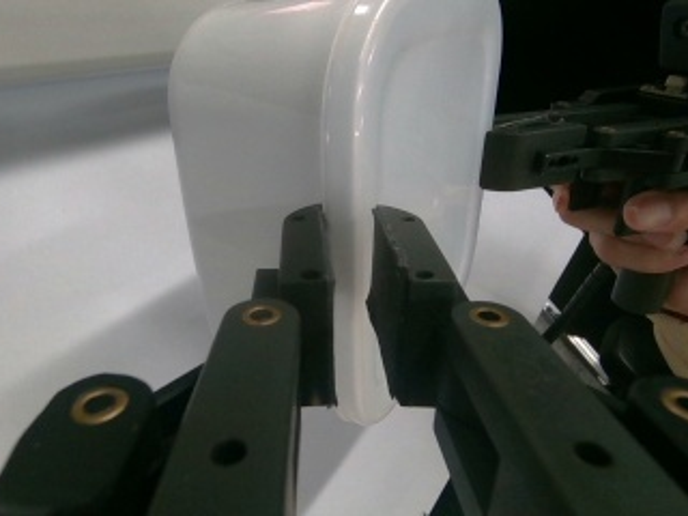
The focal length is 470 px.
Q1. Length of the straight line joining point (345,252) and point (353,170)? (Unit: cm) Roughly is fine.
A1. about 2 cm

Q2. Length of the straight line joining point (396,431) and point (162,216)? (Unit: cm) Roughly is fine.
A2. about 17 cm

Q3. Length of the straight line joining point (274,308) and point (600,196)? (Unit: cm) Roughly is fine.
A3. about 22 cm

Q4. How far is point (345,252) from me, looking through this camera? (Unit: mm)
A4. about 126 mm

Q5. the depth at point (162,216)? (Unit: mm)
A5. about 236 mm

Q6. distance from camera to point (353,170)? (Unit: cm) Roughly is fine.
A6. about 12 cm

